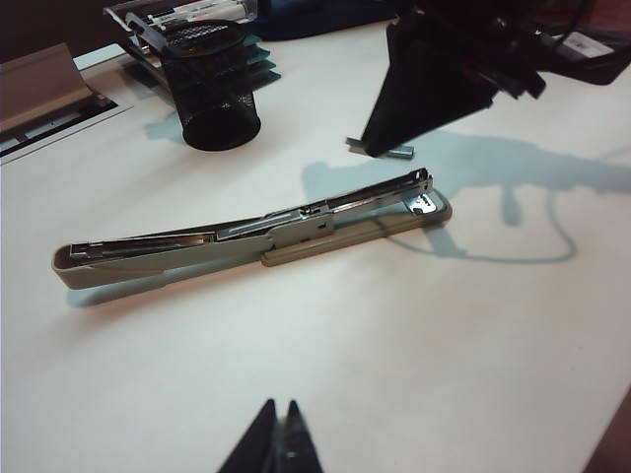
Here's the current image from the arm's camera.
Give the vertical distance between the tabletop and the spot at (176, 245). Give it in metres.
0.034
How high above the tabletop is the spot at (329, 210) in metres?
0.030
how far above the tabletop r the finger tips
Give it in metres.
0.161
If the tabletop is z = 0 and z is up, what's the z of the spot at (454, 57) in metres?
0.137
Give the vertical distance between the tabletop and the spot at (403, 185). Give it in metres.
0.033
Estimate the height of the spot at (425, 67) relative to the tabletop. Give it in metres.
0.129
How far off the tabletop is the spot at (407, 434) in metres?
0.000
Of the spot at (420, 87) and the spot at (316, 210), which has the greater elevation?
spot at (420, 87)
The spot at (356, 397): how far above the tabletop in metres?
0.000
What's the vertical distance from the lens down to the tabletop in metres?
0.255
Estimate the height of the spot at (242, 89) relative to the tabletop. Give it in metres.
0.044
